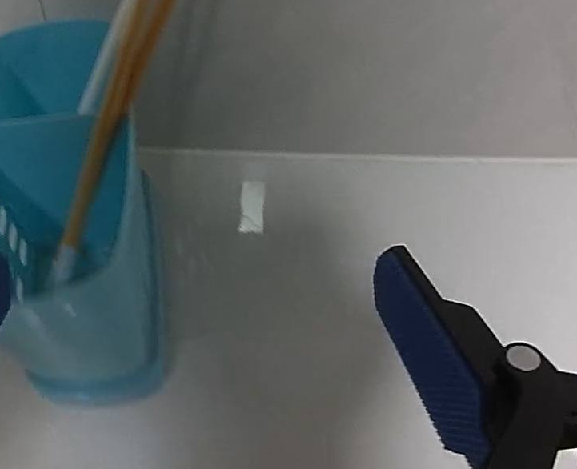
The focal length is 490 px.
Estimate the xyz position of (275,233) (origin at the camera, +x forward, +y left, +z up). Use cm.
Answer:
(31.5, 0.8, 0.1)

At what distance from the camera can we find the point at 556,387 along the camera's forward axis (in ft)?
0.248

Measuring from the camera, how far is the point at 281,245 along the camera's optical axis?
1.016 ft

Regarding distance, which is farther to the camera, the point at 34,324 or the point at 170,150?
the point at 170,150

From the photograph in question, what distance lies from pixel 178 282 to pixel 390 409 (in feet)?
0.468

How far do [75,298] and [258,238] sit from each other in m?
0.174

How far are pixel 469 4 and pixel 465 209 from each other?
0.461ft

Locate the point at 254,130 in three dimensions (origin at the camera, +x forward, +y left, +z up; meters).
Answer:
(0.330, 0.022, 0.070)

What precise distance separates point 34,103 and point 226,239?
142mm

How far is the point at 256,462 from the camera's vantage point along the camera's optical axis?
0.774ft

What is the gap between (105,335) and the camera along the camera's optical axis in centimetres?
18.2

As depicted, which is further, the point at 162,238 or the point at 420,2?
the point at 162,238

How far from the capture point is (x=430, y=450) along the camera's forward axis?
0.244 m

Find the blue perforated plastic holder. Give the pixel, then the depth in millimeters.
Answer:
[98,322], 168 millimeters

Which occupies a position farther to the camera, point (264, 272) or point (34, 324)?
point (264, 272)

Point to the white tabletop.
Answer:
(346, 362)

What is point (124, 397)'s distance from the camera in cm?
24.0

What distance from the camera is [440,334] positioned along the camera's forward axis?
0.091 meters

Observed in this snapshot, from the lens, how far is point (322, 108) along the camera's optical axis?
12.39 inches
